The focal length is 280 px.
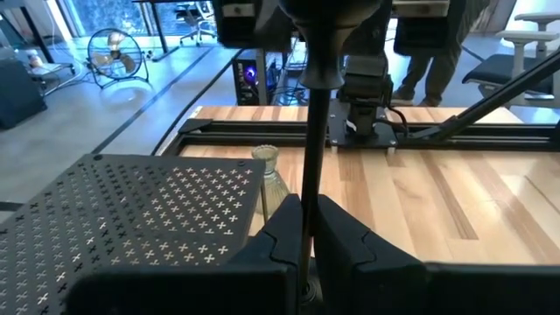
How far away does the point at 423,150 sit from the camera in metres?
0.56

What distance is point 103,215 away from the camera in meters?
0.26

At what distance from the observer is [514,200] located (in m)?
0.43

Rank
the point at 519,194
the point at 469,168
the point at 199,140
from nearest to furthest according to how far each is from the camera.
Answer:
the point at 519,194 → the point at 469,168 → the point at 199,140

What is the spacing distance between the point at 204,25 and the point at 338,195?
4703 millimetres

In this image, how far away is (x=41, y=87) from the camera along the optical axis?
320.7 centimetres

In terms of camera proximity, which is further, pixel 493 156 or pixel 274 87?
pixel 274 87

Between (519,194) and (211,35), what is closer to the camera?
(519,194)

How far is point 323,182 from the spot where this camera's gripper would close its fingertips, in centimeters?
39.0

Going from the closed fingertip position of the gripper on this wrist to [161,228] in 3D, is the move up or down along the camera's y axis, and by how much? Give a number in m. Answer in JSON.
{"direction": "down", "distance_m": 0.039}

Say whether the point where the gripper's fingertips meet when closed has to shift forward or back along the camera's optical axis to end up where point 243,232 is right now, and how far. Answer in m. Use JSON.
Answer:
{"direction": "forward", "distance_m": 0.124}

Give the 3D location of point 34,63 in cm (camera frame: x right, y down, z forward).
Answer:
(-295.9, -116.1, 335.7)

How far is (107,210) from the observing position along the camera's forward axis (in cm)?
26.2

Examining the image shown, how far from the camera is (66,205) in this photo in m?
0.27

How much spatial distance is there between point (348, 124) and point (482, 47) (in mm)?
4208

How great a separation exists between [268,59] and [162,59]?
2600 mm

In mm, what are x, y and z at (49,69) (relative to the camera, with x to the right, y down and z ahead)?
(-2767, -1082, 3338)

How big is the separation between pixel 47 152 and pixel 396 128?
264.2 centimetres

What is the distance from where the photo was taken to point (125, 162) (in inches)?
12.81

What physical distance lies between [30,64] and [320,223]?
4.55m

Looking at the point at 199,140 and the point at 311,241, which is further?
the point at 199,140

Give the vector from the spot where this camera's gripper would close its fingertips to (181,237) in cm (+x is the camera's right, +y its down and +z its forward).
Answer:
(-9.2, 4.4, 12.1)

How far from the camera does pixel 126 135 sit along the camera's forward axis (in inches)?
93.71

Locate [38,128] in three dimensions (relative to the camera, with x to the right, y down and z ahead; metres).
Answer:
(-2.231, -0.295, 2.565)

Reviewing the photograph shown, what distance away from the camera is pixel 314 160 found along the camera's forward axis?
0.09 m

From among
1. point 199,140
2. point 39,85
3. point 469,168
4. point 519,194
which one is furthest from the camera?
point 39,85

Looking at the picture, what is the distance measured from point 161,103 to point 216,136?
2582mm
